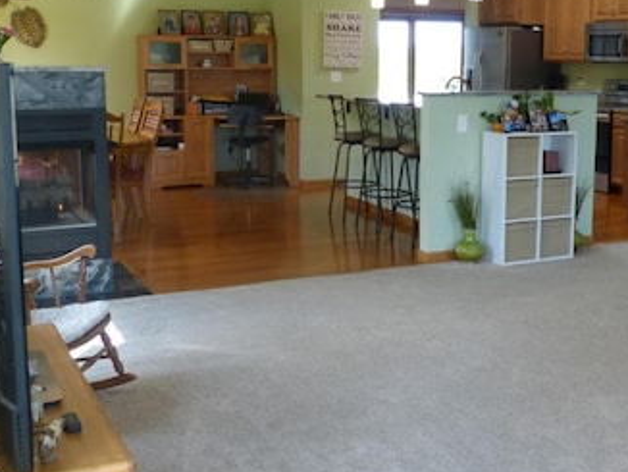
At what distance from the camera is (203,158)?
9308 mm

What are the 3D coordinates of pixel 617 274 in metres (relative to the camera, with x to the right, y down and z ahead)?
(1.96, 0.25, 5.60)

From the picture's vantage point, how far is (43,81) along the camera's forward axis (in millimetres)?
5111

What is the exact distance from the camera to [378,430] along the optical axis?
11.2ft

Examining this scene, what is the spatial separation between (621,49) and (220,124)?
13.6 ft

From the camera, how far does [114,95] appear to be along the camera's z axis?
938 cm

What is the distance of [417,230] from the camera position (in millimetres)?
6894

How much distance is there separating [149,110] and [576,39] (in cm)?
446

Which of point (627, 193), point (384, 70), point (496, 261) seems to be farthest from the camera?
point (384, 70)

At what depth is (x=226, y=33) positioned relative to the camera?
9390 mm

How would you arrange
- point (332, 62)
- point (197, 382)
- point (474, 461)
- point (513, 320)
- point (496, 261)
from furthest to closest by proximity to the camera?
point (332, 62) → point (496, 261) → point (513, 320) → point (197, 382) → point (474, 461)

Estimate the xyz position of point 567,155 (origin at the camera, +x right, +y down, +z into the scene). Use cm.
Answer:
(179, -57, 609)

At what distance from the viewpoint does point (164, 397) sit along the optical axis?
12.4 ft

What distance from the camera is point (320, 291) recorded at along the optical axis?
17.4 ft

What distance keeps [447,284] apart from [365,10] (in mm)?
4464

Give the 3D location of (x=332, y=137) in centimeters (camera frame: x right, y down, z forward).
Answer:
(19, -102, 920)

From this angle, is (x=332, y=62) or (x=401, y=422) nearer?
(x=401, y=422)

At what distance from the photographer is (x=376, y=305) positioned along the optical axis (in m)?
5.01

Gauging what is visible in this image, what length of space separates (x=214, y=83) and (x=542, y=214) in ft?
15.4

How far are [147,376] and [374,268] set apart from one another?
7.12ft

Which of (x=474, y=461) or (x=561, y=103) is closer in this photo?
(x=474, y=461)

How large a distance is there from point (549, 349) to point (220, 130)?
597 centimetres

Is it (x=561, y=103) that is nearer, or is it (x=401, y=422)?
(x=401, y=422)
